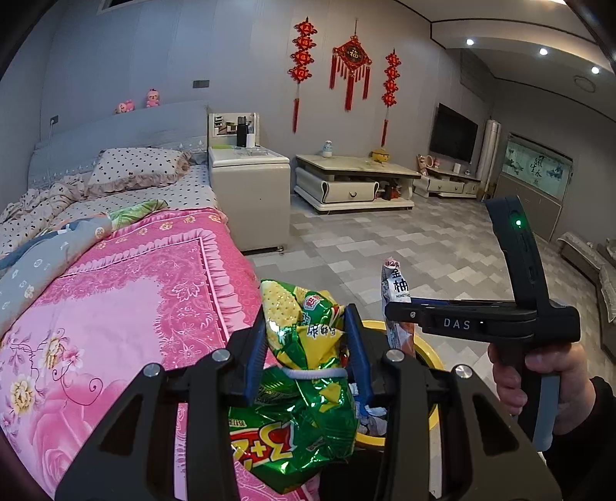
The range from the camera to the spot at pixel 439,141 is 317.9 cm.
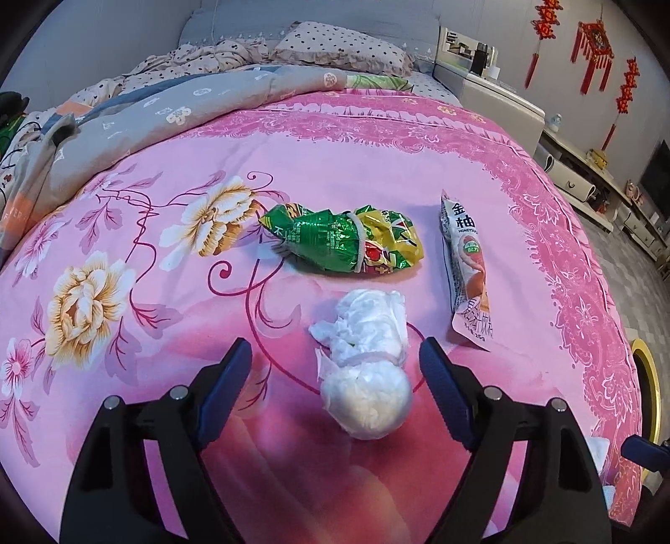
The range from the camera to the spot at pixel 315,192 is 22.6 cm.
